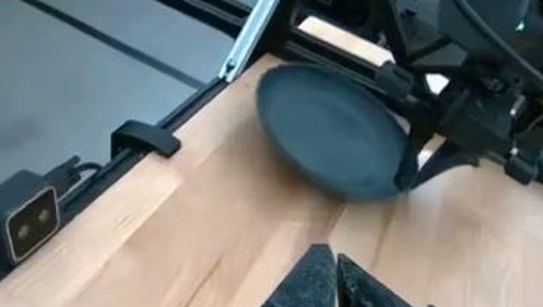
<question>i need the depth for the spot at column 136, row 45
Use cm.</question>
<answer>223.0cm</answer>
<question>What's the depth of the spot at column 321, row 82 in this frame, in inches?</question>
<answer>23.2in</answer>
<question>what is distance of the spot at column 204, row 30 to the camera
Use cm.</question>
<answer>252.7cm</answer>
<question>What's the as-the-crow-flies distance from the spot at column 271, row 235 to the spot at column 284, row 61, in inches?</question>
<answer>12.5in</answer>
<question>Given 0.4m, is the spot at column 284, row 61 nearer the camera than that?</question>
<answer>No</answer>
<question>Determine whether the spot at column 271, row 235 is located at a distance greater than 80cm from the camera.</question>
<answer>No</answer>
